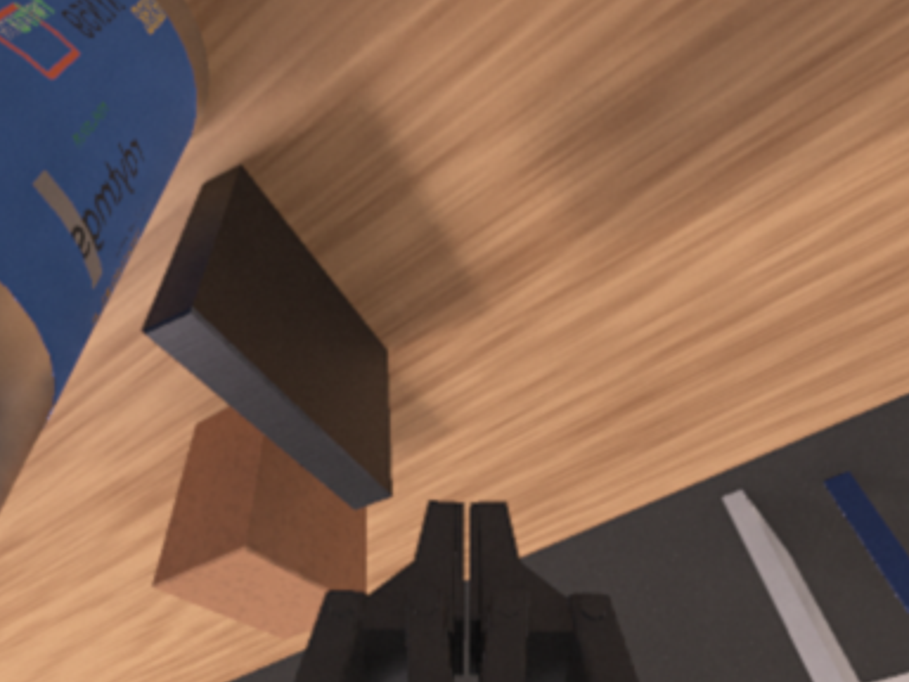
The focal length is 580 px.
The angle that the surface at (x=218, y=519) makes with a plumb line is 0°.
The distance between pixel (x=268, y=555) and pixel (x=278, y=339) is 8.0 centimeters.
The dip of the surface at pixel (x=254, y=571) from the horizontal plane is 1°.
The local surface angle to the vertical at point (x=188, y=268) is 0°.
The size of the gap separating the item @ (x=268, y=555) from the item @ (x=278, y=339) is 3.3 centimeters.
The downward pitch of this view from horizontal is 46°.
